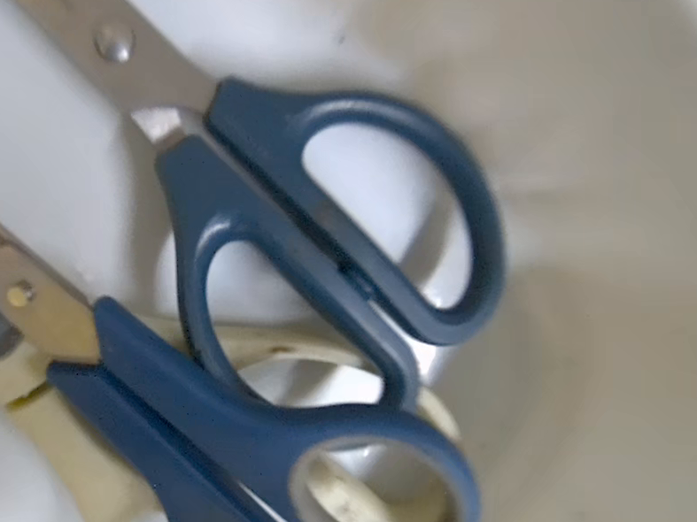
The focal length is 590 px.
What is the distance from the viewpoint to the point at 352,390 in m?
0.14

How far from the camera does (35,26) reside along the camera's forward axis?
11.0cm

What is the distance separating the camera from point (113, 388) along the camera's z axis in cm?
10.7

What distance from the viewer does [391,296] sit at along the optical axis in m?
0.12

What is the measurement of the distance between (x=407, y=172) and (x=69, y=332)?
80 mm

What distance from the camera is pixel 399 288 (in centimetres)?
12.6

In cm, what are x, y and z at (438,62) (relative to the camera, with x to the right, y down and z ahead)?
(1.5, -3.4, 12.6)

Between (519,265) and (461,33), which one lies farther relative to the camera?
(519,265)

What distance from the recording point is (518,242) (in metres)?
0.15

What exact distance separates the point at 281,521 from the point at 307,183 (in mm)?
64

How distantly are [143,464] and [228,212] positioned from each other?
1.96 inches

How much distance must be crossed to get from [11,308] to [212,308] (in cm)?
4.4

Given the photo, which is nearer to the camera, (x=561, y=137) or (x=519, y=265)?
(x=561, y=137)

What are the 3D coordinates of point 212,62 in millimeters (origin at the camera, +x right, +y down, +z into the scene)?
(-28, -38, 124)

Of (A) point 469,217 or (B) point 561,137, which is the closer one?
(B) point 561,137

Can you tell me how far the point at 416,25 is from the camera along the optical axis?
0.407 feet

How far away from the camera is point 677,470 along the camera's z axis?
0.13 metres

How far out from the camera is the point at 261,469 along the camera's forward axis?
11.4 centimetres

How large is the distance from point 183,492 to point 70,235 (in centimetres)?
5.6

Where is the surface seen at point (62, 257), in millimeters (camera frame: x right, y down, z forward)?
(-60, -1, 117)

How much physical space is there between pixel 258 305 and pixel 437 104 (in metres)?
0.05
